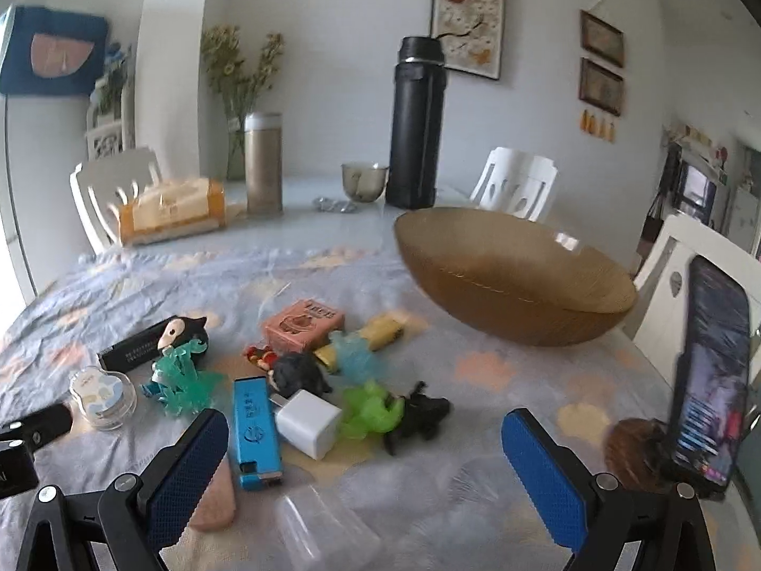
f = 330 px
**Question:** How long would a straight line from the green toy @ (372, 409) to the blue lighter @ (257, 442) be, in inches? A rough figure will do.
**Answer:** 3 in

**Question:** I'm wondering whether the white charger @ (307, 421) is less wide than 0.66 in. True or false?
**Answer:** False

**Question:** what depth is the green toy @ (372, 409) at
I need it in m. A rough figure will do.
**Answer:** 0.17 m

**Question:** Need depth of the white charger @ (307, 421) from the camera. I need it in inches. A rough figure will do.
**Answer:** 7 in

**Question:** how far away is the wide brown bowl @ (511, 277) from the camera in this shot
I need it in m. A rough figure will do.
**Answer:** 0.38 m

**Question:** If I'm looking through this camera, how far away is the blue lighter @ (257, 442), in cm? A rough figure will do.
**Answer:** 17 cm

